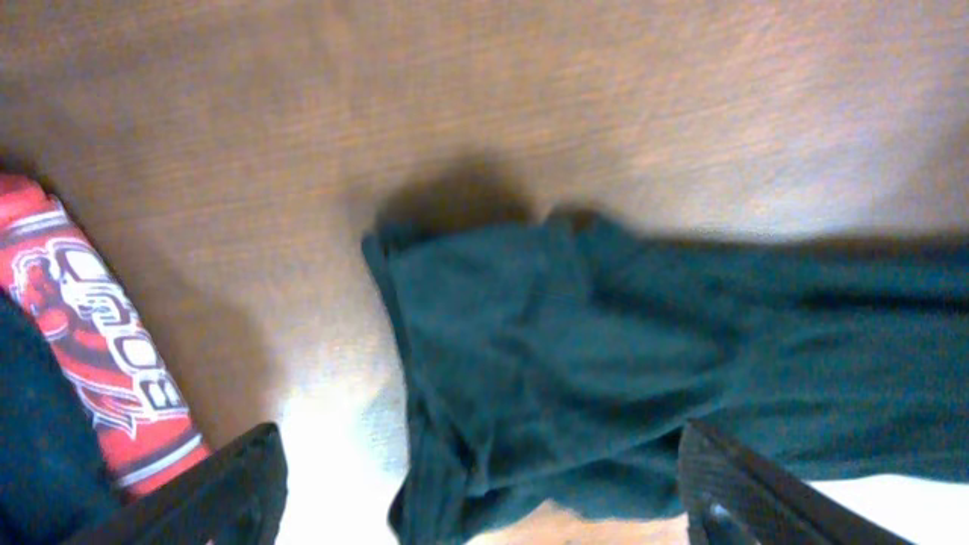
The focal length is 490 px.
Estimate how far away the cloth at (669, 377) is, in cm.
22.8
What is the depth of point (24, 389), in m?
0.206
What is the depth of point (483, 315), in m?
0.206
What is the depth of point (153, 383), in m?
0.240
